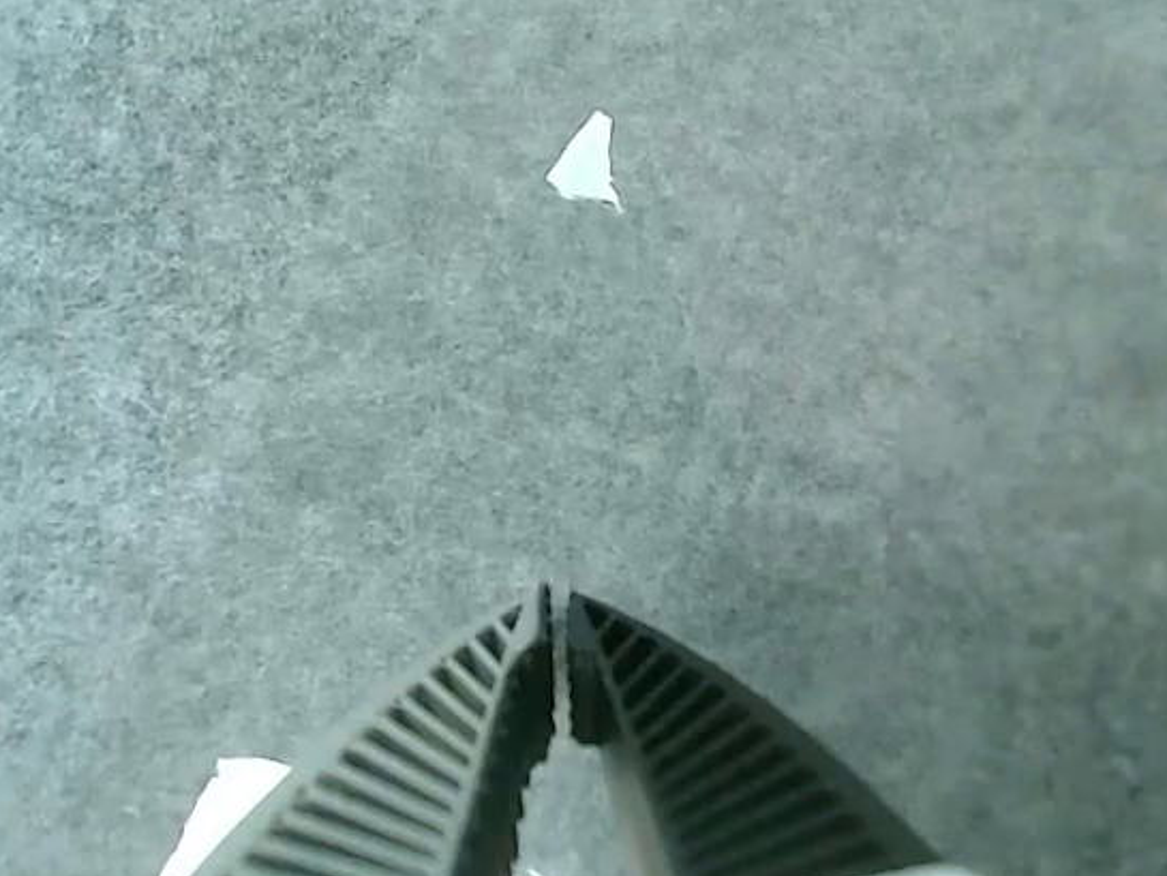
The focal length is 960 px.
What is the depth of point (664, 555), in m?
0.17
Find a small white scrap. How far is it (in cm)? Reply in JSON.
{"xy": [579, 174], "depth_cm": 19.4}
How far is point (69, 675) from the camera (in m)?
0.18
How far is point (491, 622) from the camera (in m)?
0.12
